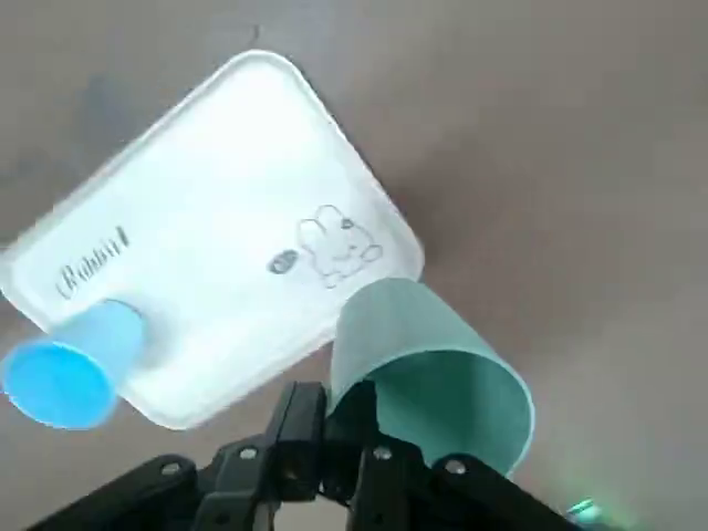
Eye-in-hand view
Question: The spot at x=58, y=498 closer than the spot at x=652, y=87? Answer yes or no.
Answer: No

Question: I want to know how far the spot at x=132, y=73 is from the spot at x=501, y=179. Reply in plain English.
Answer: Roughly 11.3 inches in a straight line.

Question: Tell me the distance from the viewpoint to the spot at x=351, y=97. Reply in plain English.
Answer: Looks like 12.4 inches.

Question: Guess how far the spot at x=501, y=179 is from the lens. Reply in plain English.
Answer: Roughly 13.5 inches from the viewpoint.

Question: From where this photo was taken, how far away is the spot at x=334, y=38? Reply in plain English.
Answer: 11.8 inches, roughly.

